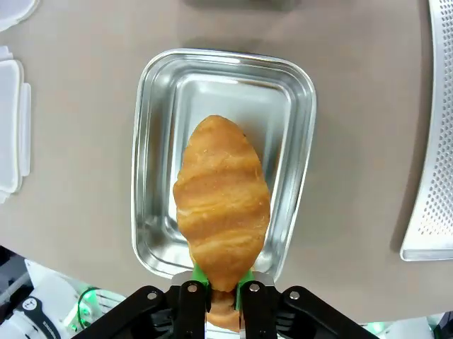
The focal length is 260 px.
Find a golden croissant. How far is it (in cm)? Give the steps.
Location: (222, 205)
Edges: (176, 210), (265, 233)
Span in pixels = √((265 - 176)² + (233 - 210)²) = 92 px
Actual span ≈ 4.2 cm
Distance from the camera = focal length × actual span / span in pixels = 260 × 4.2 / 92 = 11.9 cm
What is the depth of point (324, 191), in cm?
23.0
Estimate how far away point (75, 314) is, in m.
0.44
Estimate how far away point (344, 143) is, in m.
0.21
